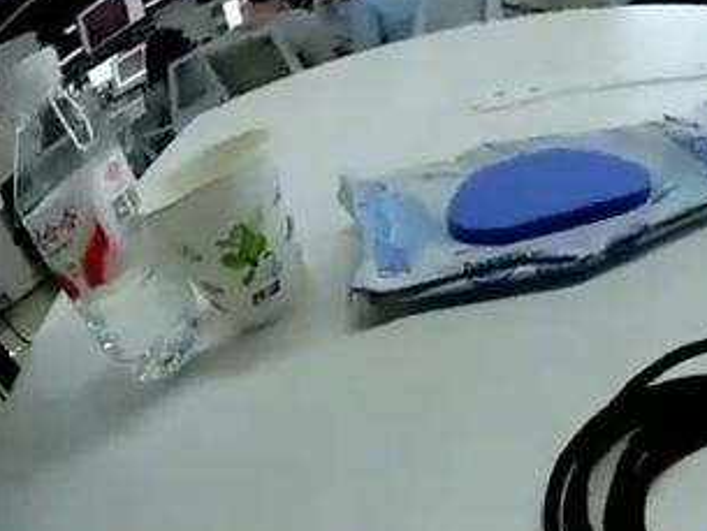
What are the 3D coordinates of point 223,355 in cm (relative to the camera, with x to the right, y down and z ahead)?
(-6.8, 4.2, 24.5)

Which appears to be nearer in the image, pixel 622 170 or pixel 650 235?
pixel 650 235

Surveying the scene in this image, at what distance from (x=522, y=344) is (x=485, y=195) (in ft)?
0.325

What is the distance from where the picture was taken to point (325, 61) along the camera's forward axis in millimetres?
1985

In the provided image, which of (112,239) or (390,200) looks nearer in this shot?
(112,239)

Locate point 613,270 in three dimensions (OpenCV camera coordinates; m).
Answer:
(0.112, 0.000, 0.193)

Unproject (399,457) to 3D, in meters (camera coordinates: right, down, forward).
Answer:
(0.014, 0.064, 0.157)

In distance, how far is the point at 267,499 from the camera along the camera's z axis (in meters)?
0.164

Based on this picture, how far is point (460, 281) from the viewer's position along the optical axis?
20.7cm

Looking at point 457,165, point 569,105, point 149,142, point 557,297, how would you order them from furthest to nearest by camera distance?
point 149,142, point 569,105, point 457,165, point 557,297

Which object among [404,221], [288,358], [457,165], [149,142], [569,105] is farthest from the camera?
[149,142]

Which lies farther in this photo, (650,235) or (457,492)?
(650,235)

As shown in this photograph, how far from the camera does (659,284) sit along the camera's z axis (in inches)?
6.92

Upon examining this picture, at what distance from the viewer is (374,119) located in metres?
0.482

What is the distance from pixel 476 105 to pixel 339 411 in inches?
13.36

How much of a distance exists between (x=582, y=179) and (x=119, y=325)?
0.248m

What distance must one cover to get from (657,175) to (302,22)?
1.954 metres

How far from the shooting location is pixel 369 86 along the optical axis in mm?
626

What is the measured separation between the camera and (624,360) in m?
0.153

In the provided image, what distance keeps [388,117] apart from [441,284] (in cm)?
30.8

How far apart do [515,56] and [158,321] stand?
52.8 centimetres

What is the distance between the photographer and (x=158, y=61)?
2.913 metres

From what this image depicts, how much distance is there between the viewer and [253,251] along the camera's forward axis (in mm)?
228
